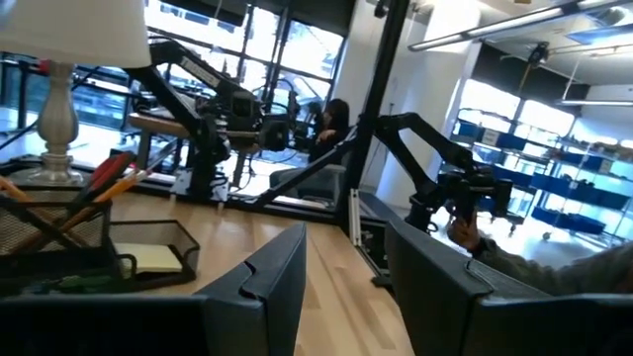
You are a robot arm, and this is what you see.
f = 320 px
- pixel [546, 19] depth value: 2.79 metres
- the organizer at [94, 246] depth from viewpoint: 0.40 metres
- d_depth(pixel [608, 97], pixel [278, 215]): 3.42 metres
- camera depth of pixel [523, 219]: 4.41 metres
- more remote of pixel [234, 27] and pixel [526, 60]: Pixel [526, 60]
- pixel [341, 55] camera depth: 3.91 metres
